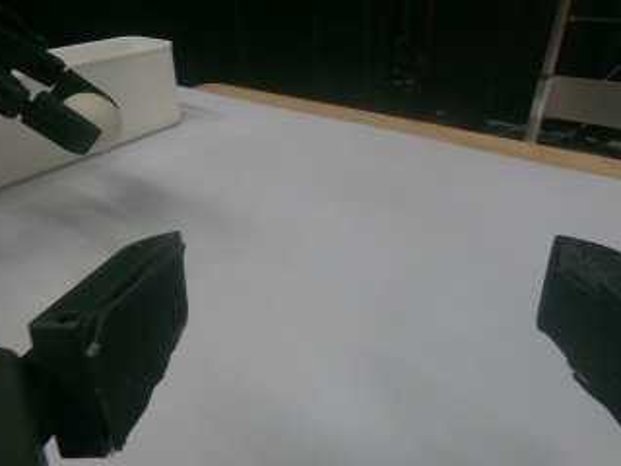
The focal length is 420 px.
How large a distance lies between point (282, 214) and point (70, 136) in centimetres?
15.6

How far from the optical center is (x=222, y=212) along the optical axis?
0.35 meters

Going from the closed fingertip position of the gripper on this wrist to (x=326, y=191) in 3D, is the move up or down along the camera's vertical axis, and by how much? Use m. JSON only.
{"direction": "up", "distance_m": 0.043}

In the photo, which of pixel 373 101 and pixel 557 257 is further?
pixel 373 101

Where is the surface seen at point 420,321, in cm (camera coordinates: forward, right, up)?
(24.0, 6.3, -5.0)

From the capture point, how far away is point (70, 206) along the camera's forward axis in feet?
1.21

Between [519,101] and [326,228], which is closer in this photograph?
[326,228]

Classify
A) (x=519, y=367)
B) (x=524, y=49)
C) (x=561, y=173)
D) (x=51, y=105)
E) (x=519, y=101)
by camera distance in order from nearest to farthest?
1. (x=519, y=367)
2. (x=51, y=105)
3. (x=561, y=173)
4. (x=524, y=49)
5. (x=519, y=101)

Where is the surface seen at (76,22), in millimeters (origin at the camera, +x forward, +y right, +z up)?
(1563, -862, 778)

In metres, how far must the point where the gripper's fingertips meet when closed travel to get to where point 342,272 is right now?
0.17

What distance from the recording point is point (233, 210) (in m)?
0.35

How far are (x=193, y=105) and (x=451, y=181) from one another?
385 millimetres

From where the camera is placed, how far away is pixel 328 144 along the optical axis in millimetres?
458

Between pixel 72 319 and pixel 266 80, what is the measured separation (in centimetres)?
185.4

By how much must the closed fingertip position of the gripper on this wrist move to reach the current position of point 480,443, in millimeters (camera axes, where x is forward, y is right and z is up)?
(68, 62, -85)

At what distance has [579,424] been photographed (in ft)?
0.60

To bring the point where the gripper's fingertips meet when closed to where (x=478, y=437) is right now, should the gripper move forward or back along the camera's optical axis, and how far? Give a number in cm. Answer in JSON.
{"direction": "forward", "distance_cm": 7.0}

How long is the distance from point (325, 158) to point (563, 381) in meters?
0.29

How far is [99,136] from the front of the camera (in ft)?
0.91

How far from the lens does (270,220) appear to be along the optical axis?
33.7 cm

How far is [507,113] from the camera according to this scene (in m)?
1.86

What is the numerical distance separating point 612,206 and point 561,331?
1.027 feet

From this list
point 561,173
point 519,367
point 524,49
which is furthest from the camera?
point 524,49

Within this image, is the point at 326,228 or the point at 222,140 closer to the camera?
the point at 326,228

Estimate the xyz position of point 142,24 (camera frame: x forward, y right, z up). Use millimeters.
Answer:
(1653, -655, 817)

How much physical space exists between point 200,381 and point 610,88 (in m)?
1.71

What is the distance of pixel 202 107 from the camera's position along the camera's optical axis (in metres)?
0.58
